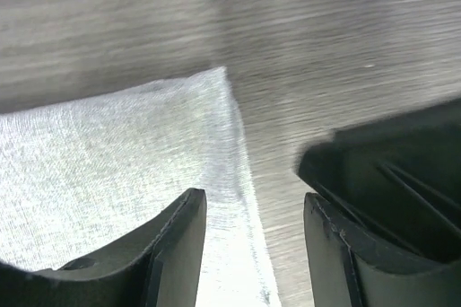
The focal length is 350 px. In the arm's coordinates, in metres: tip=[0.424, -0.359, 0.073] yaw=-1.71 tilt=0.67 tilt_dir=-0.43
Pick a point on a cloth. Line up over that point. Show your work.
Cloth: at (73, 174)
Going straight down, the gripper lands at: (233, 164)
Error right in the image ~ -0.084 m
Error up in the image ~ 0.000 m
Image right, in the arm's axes = (cos(yaw), sin(yaw)) = (cos(-1.71), sin(-1.71)) = (-0.139, -0.990)
Image up, in the arm's axes = (-sin(yaw), cos(yaw)) = (0.990, -0.139)
Move = error right * image right + error up * image up = -0.084 * (-0.139, -0.990) + 0.000 * (0.990, -0.139) = (0.012, 0.083) m
Goal = tip + move = (0.424, -0.359) + (0.012, 0.083) = (0.436, -0.276) m
Distance to move = sqrt(0.012**2 + 0.083**2) = 0.084 m
Lined up to begin with (within 0.02 m)? 0.084 >= 0.02, so no
